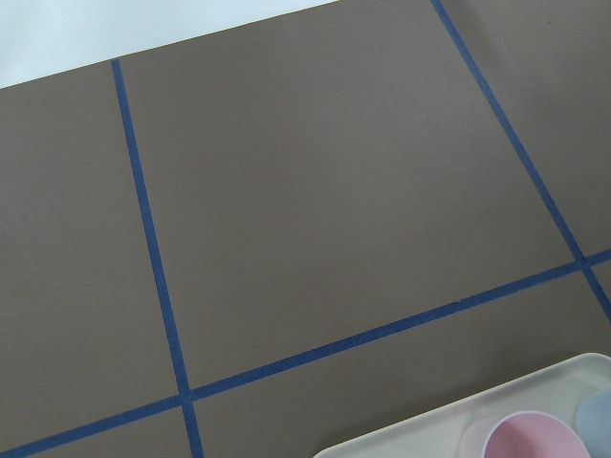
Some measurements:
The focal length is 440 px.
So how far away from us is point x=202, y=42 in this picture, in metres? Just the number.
0.536
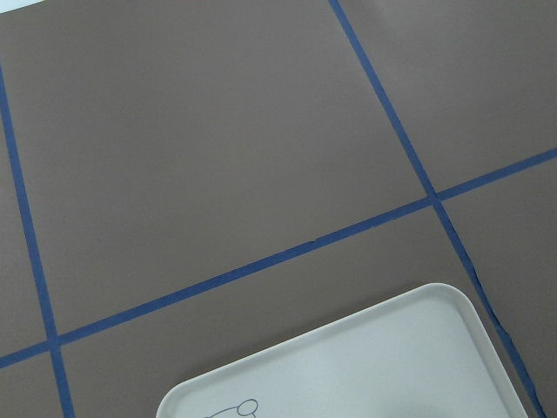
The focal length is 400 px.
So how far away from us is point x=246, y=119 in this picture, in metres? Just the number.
0.445
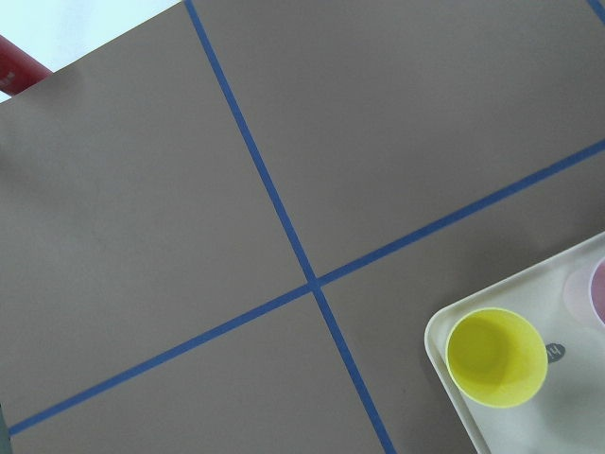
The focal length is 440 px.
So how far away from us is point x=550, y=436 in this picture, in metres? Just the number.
0.403
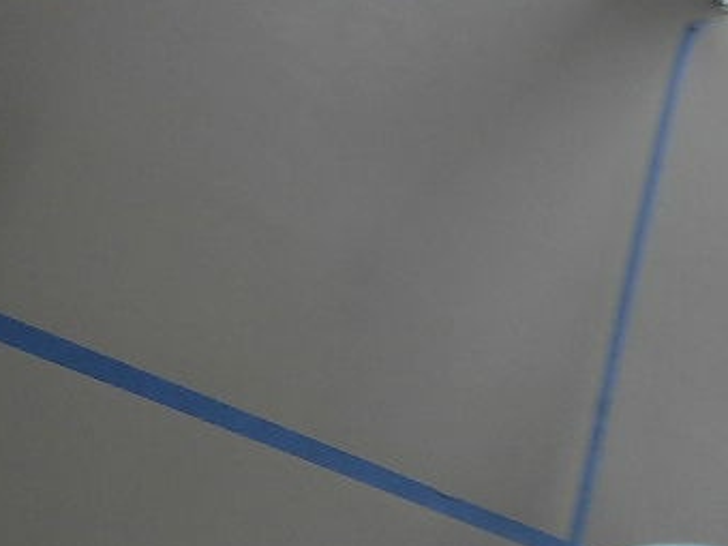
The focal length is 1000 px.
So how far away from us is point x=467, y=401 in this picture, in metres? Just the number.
0.500
